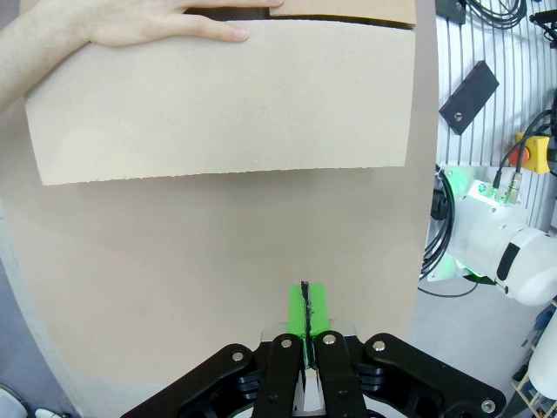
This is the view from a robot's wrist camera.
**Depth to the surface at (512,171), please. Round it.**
It's about 48 centimeters away.

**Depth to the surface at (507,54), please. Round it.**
It's about 46 centimeters away.

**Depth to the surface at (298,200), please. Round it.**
It's about 37 centimeters away.

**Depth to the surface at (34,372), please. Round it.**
It's about 158 centimeters away.

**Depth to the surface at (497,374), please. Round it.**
It's about 194 centimeters away.

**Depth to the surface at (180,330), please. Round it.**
It's about 42 centimeters away.

